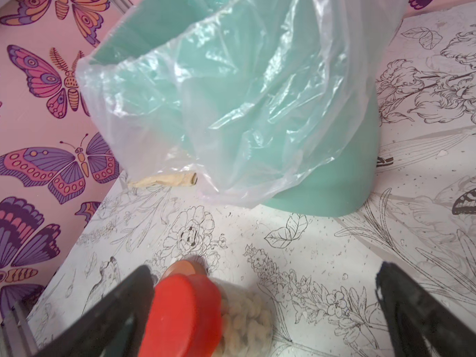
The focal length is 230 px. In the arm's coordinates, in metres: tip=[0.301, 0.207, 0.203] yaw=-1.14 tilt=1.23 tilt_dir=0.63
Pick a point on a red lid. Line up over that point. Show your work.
Red lid: pixel (184, 323)
Spot straight below the gripper: (363, 327)
Offset right in the image ≈ -0.103 m
Offset up in the image ≈ -0.004 m
Image right, in the arm's axes = (cos(yaw), sin(yaw)) = (cos(-1.14), sin(-1.14)) = (0.418, -0.909)
Image up, in the arm's axes = (-sin(yaw), cos(yaw)) = (0.909, 0.418)
Move = offset right × image right + offset up × image up = -0.103 × (0.418, -0.909) + (-0.004) × (0.909, 0.418) = (-0.047, 0.092) m
Goal = tip + move = (0.301, 0.207) + (-0.047, 0.092) = (0.254, 0.299) m
Length of the move = √((-0.047)² + 0.092²) = 0.103 m
Already lined up (within 0.02 m)? 0.103 ≥ 0.02, so no
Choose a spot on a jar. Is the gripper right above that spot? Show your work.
Jar: pixel (210, 317)
Spot straight below the gripper: (363, 327)
Offset right in the image ≈ -0.092 m
Offset up in the image ≈ 0.001 m
Image right, in the arm's axes = (cos(yaw), sin(yaw)) = (cos(-1.14), sin(-1.14)) = (0.418, -0.909)
Image up, in the arm's axes = (-sin(yaw), cos(yaw)) = (0.909, 0.418)
Move = offset right × image right + offset up × image up = -0.092 × (0.418, -0.909) + 0.001 × (0.909, 0.418) = (-0.038, 0.084) m
Goal = tip + move = (0.301, 0.207) + (-0.038, 0.084) = (0.263, 0.291) m
Length of the move = √((-0.038)² + 0.084²) = 0.092 m
Lined up (within 0.02 m)? 0.092 ≥ 0.02, so no
